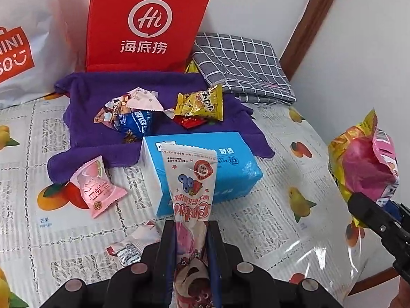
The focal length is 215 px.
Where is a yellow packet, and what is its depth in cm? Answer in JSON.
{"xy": [201, 102], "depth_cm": 34.5}
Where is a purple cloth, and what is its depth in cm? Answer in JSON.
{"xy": [89, 104], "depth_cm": 34.8}
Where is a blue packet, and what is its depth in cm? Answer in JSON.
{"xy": [135, 122], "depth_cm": 28.9}
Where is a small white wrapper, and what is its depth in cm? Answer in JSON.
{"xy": [127, 249], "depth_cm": 22.8}
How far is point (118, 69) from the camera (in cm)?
38.5
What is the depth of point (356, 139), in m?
0.133
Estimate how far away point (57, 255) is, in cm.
19.6
